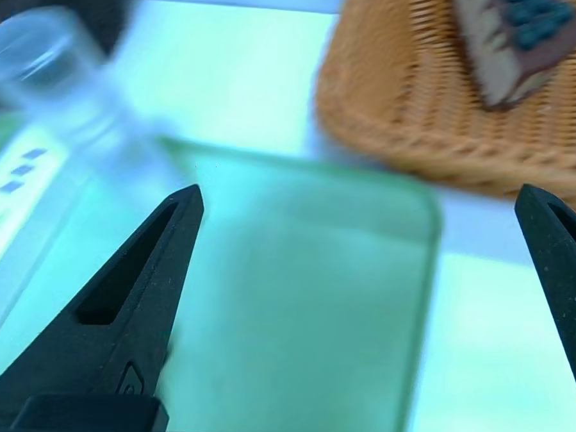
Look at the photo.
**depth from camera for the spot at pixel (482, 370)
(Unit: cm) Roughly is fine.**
The camera is 22 cm from the spot at pixel (482, 370).

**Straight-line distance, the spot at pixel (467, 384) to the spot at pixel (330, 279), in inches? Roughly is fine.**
Approximately 4 in.

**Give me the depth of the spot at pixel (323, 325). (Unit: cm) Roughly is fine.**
The depth is 25 cm.

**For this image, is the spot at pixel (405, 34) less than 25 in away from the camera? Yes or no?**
yes

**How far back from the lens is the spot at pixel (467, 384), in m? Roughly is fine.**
About 0.22 m from the camera.

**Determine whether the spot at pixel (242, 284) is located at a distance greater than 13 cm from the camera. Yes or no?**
yes

